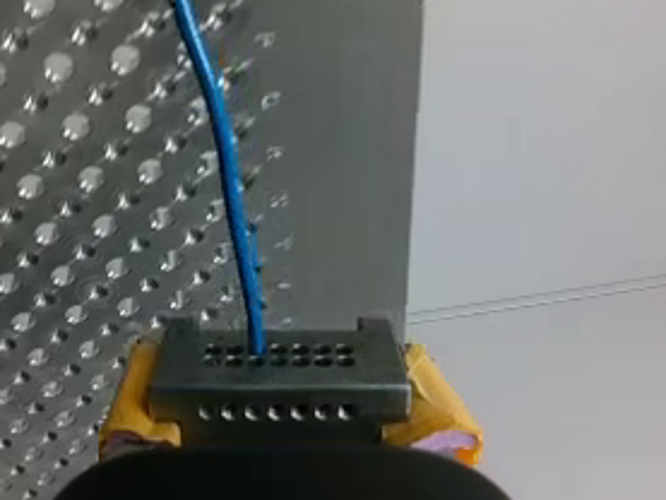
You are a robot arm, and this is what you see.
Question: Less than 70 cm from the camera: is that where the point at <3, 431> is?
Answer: yes

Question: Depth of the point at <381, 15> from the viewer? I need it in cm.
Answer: about 22.3 cm

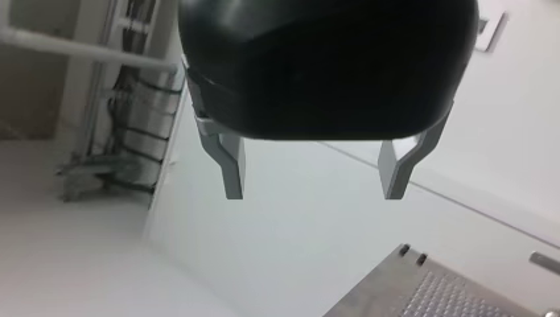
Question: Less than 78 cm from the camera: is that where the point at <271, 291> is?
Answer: no

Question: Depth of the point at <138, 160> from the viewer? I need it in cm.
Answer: about 194.5 cm

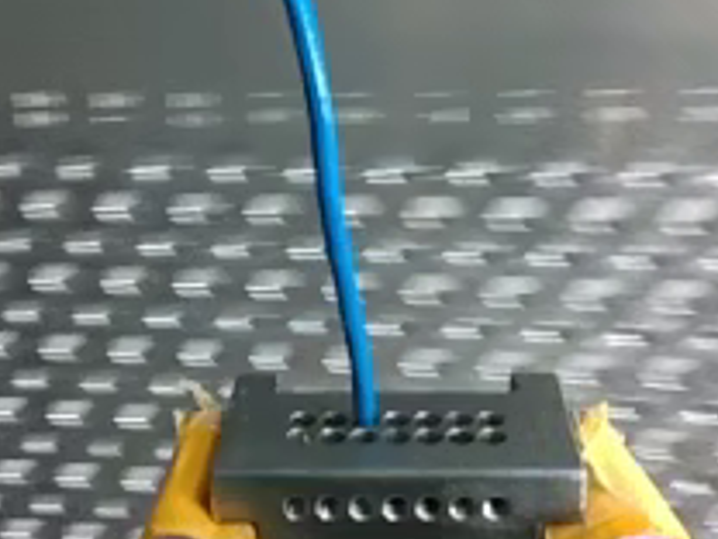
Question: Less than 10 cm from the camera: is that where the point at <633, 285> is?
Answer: no

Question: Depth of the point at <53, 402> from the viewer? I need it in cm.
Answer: about 29.0 cm

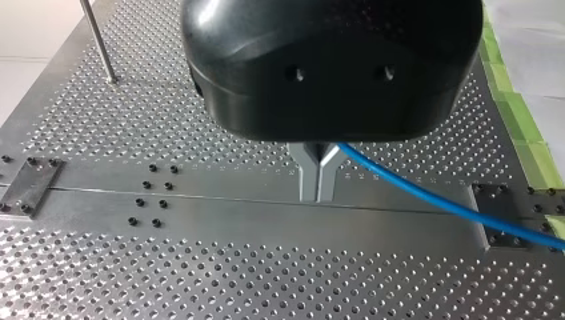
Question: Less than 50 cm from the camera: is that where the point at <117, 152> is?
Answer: no

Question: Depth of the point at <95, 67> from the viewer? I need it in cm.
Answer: about 72.6 cm

